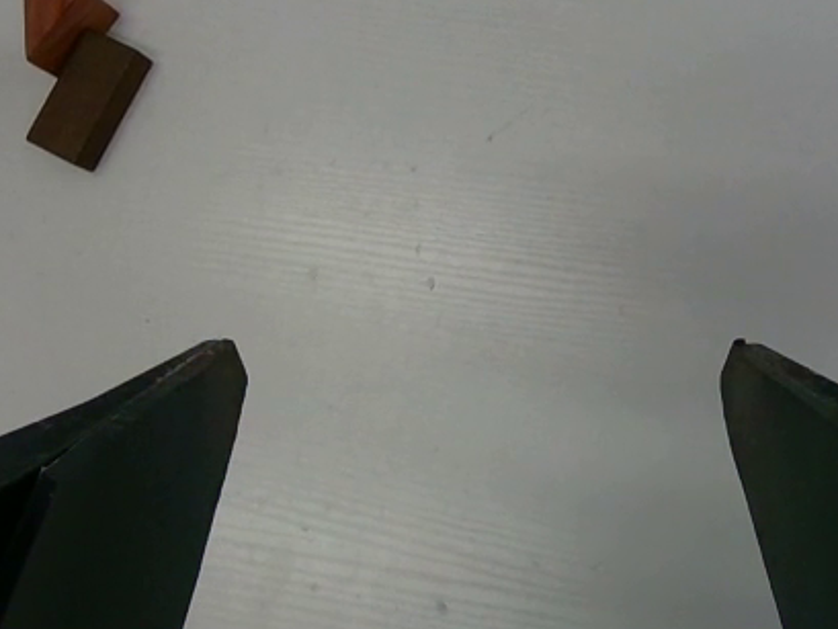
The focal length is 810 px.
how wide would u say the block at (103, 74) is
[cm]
~3.3 cm
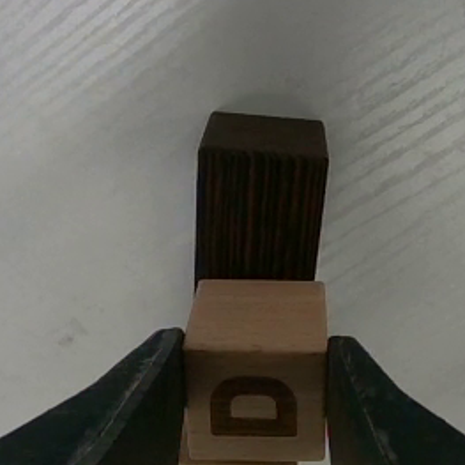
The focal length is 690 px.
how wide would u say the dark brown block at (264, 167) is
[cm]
~2.9 cm
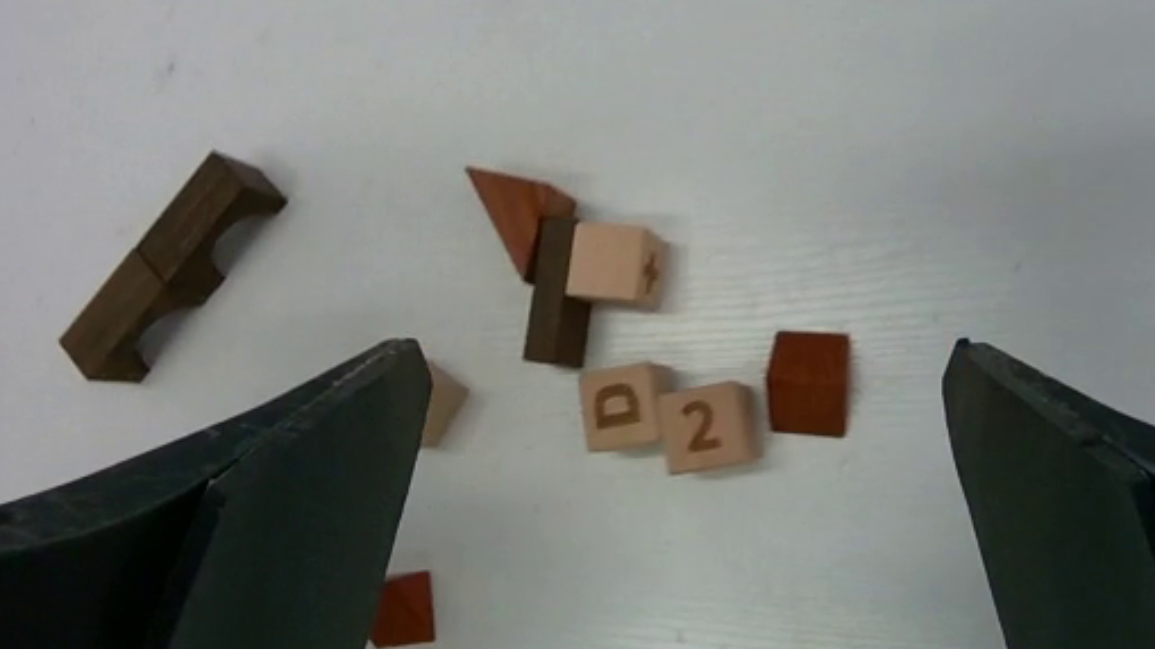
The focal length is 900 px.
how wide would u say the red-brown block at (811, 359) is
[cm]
~2.9 cm
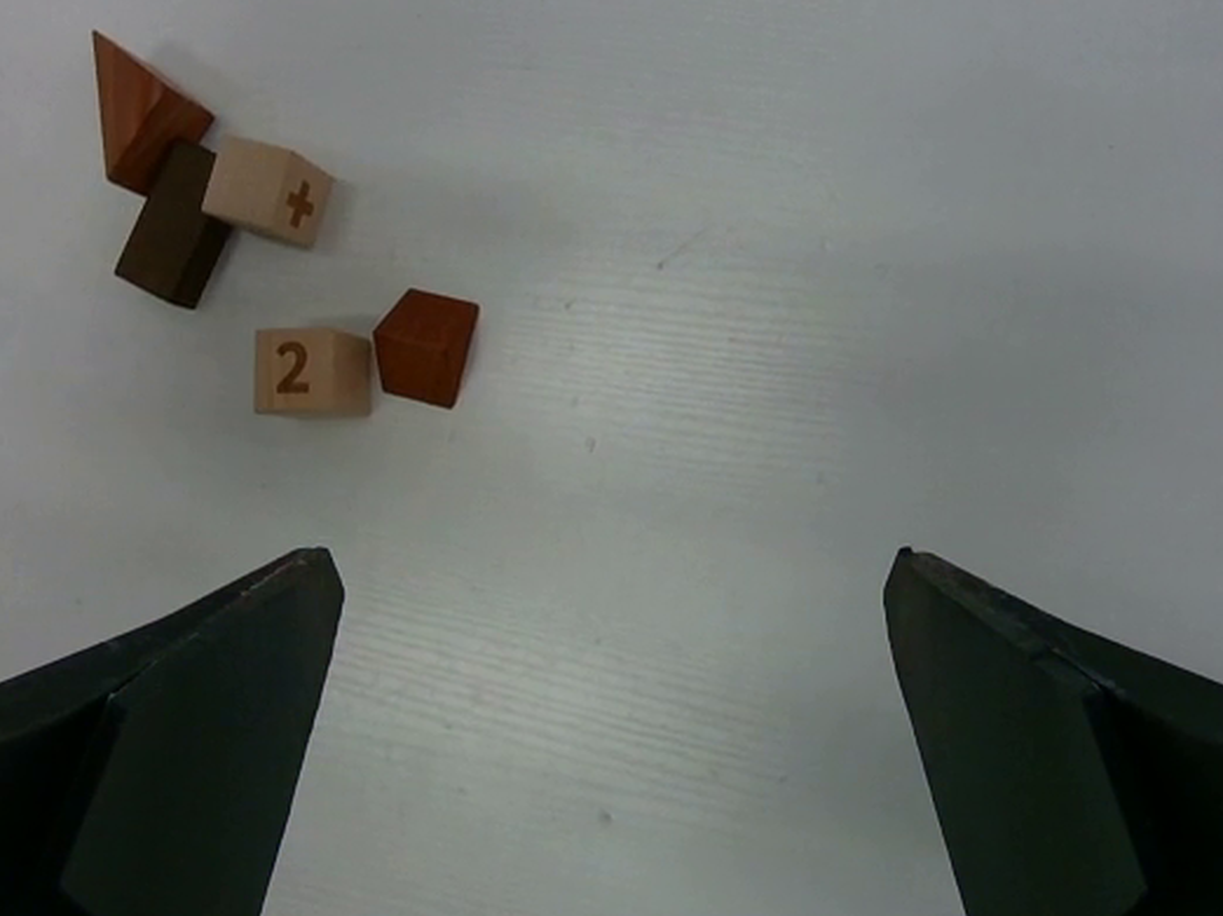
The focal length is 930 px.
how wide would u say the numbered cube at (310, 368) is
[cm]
~4.0 cm
